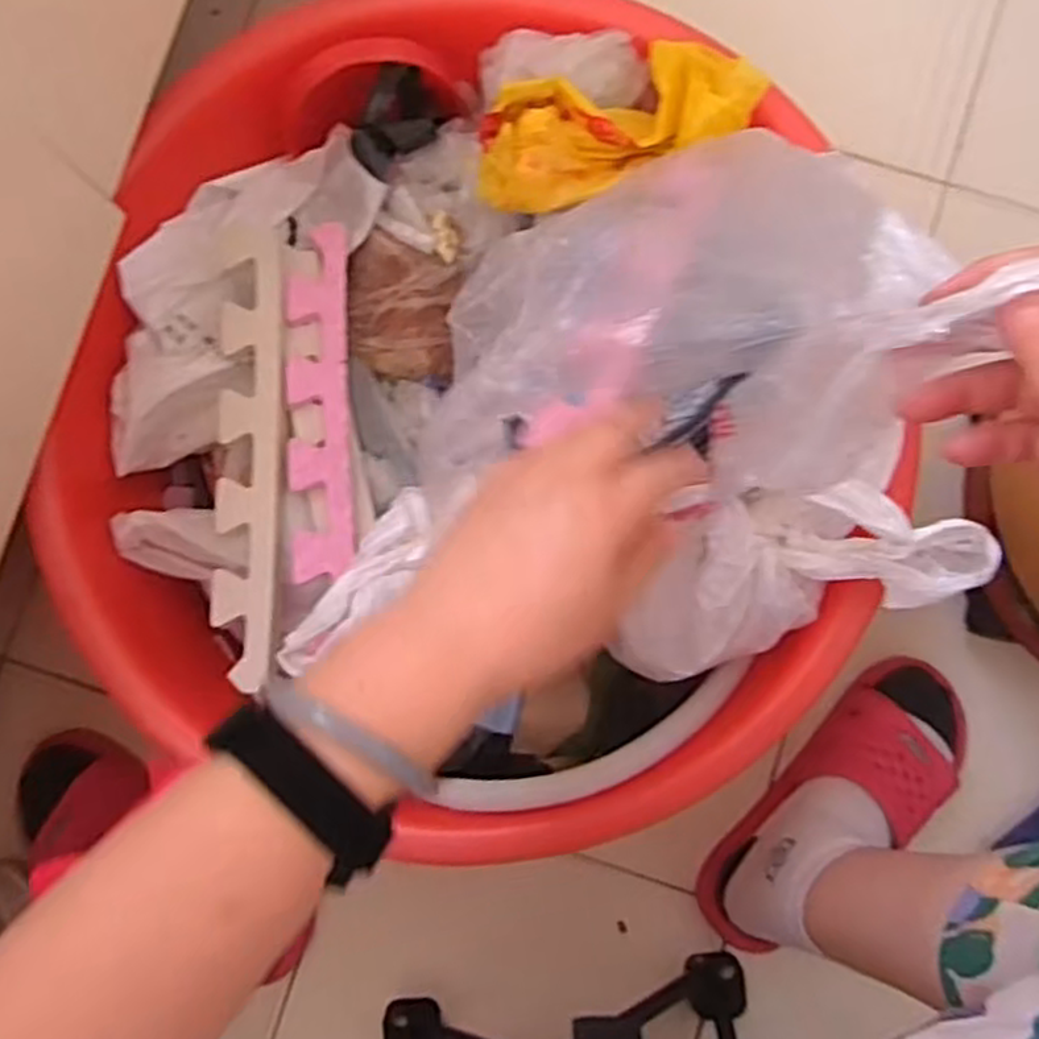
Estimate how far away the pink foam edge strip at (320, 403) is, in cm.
57.5
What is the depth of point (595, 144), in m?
0.520
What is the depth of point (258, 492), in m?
0.562
